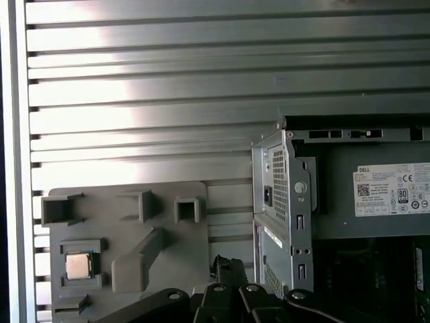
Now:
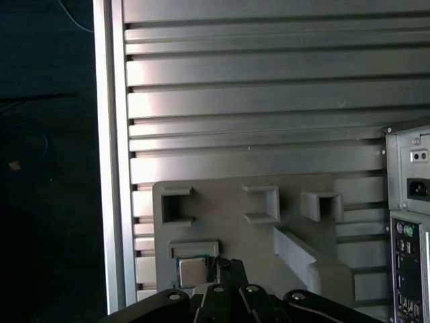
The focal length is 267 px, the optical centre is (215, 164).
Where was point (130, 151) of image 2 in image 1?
[31, 162]
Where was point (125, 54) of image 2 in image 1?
[28, 78]
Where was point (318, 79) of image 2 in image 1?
[196, 98]
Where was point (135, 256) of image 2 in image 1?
[34, 253]
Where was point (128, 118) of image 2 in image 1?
[30, 133]
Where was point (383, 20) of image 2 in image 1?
[254, 46]
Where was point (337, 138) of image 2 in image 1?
[212, 150]
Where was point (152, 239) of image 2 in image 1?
[48, 237]
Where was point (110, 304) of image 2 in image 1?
[11, 295]
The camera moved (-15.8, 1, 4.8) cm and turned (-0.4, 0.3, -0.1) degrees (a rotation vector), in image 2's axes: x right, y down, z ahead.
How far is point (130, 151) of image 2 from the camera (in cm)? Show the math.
Same point in image 1: (31, 162)
Lens distortion: small
With the camera's turn undone = (31, 162) rotated by (0.4, -0.3, 0.1) degrees = (29, 160)
Disparity in x = 29 - 130 = -101 px
Pixels from centre = 29 - 215 = -186 px
Depth = (focal length * move right - pixels from centre * move ahead) / disparity = (267 * (-15.8) - (-186) * 4.8) / (-101) = (-4218.6 - (-892.8)) / (-101) = -3325.8 / (-101) = 32.9 cm
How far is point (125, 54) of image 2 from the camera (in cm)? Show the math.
Same point in image 1: (28, 78)
Lens distortion: small
With the camera's turn undone = (28, 78) rotated by (0.4, -0.3, 0.1) degrees = (26, 75)
Disparity in x = 26 - 125 = -99 px
Pixels from centre = 26 - 215 = -189 px
Depth = (focal length * move right - pixels from centre * move ahead) / disparity = (267 * (-15.8) - (-189) * 4.8) / (-99) = (-4218.6 - (-907.2)) / (-99) = -3311.4 / (-99) = 33.4 cm
